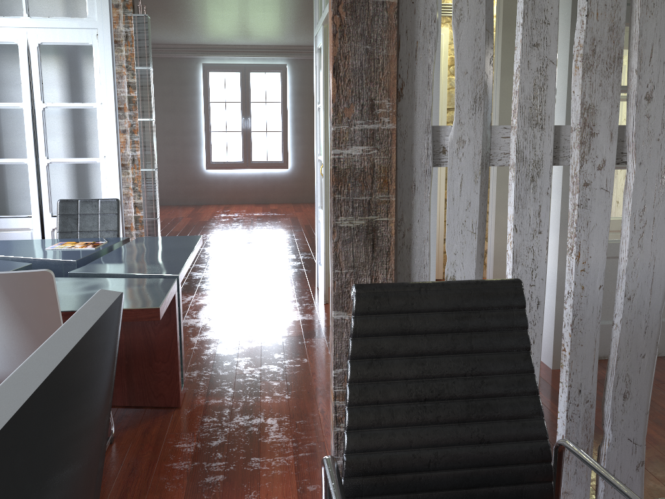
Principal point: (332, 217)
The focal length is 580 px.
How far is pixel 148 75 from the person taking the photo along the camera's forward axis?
450cm

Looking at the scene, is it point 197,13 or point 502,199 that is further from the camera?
point 197,13

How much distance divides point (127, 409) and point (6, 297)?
1.17m

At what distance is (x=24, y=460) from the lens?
0.35m

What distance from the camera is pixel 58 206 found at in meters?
4.06

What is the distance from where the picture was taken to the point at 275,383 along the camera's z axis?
3.20 meters

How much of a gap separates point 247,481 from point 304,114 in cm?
941

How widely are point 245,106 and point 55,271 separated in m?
7.98

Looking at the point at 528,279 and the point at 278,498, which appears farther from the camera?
the point at 278,498

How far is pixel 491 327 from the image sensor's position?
1.37 metres

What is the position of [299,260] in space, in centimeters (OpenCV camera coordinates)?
(-36, 47, 625)

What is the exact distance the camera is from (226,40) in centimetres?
1020

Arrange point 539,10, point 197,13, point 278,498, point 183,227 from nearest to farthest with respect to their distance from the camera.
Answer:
1. point 539,10
2. point 278,498
3. point 197,13
4. point 183,227

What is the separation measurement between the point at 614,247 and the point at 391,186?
2.37 m

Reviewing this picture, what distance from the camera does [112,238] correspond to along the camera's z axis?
397 centimetres

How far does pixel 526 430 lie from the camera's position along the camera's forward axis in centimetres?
135

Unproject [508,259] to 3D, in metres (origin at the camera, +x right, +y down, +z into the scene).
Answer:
(0.53, 0.13, 1.73)

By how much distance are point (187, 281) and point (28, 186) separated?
5.20 ft

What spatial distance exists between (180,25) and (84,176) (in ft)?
15.1

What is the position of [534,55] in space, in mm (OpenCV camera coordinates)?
(576, -462, 1644)

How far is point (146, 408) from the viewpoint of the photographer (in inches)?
115

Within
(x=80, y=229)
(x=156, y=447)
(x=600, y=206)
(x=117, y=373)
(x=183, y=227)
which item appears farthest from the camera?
(x=183, y=227)
